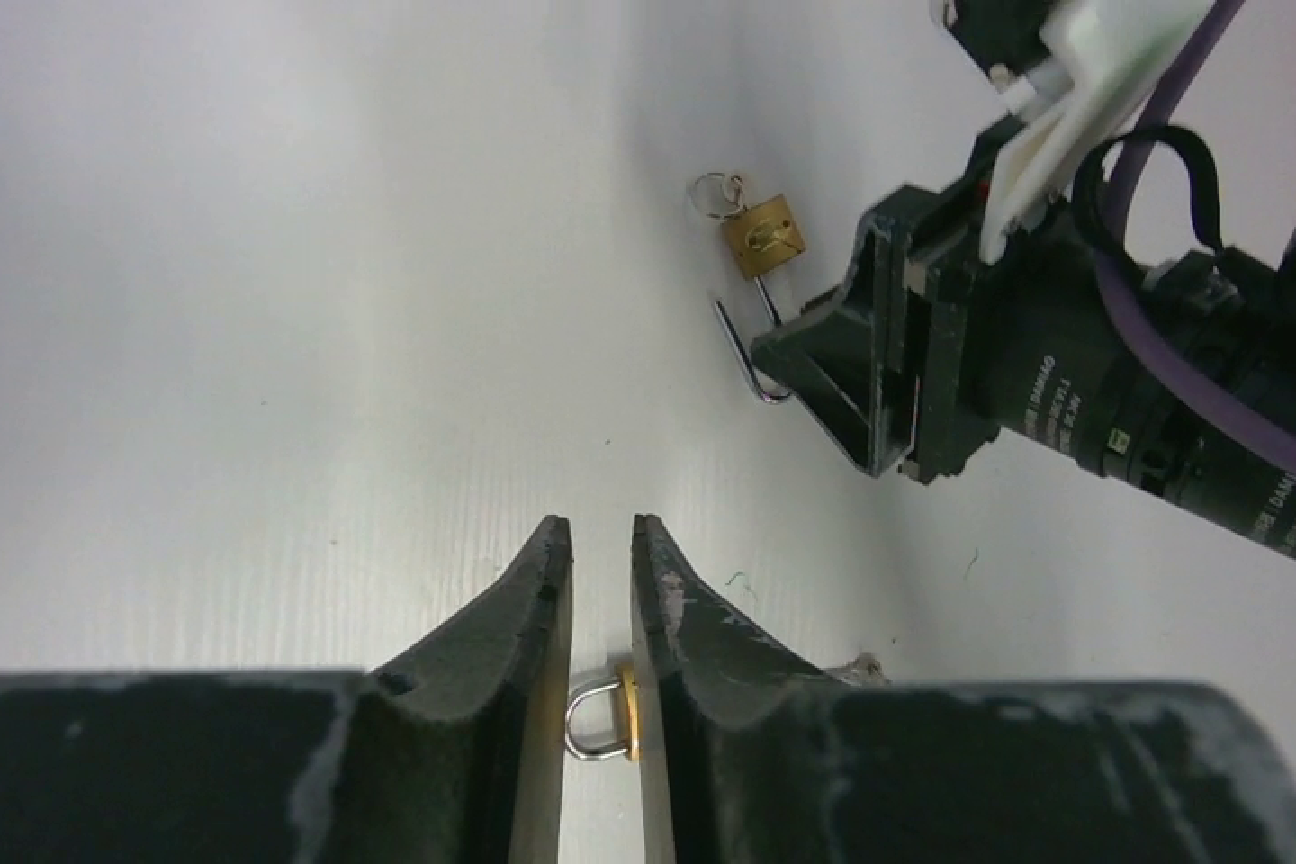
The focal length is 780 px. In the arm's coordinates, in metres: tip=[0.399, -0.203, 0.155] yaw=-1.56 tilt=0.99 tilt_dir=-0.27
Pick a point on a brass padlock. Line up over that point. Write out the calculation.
Brass padlock: at (760, 233)
Where the gripper would land: (450, 505)
Error right in the image ≈ 0.125 m
Error up in the image ≈ 0.110 m
Image right, in the arm's axes = (cos(yaw), sin(yaw)) = (cos(-1.56), sin(-1.56)) = (0.011, -1.000)
Image up, in the arm's axes = (-sin(yaw), cos(yaw)) = (1.000, 0.011)
Move = error right * image right + error up * image up = 0.125 * (0.011, -1.000) + 0.110 * (1.000, 0.011) = (0.111, -0.124) m
Goal = tip + move = (0.399, -0.203) + (0.111, -0.124) = (0.510, -0.327) m
Distance to move = sqrt(0.111^2 + (-0.124)^2) = 0.166 m
Lined up already (within 0.02 m)? 0.166 >= 0.02, so no
